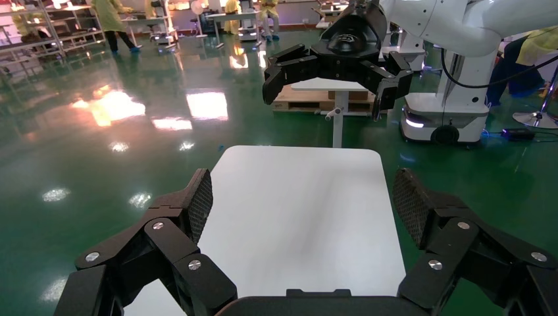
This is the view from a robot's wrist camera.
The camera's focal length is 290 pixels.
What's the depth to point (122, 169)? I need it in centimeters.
208.6
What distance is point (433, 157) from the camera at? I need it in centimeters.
188.6
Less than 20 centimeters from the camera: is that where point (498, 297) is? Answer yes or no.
yes
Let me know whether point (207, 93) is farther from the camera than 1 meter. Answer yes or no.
yes
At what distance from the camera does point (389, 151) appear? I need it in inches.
76.2
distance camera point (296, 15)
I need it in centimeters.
526.8
